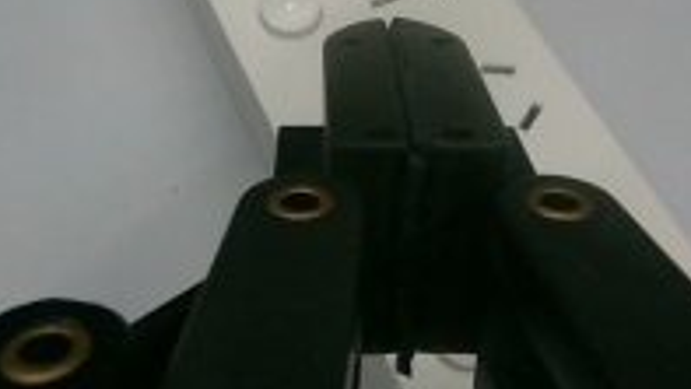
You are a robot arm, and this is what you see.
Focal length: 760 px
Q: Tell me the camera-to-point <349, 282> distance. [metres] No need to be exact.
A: 0.07 m
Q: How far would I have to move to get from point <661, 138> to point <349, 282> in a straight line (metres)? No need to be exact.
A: 0.16 m
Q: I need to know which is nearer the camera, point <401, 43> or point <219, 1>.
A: point <401, 43>
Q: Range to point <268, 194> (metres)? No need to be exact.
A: 0.08 m
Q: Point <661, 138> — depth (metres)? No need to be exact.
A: 0.20 m
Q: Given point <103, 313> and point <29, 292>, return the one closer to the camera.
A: point <103, 313>
